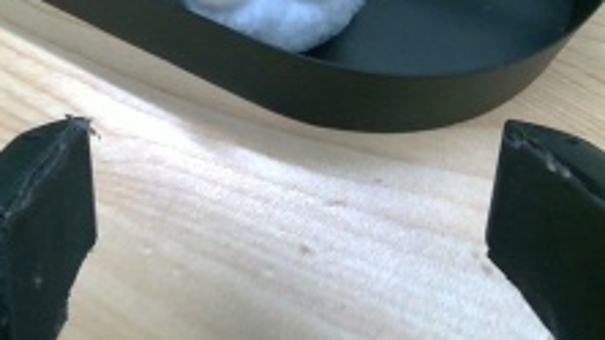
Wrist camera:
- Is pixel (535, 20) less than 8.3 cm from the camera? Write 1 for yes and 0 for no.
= 0
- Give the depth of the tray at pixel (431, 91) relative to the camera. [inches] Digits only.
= 6.1
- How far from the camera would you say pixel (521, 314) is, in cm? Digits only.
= 15.8
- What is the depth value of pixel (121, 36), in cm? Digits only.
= 17.7
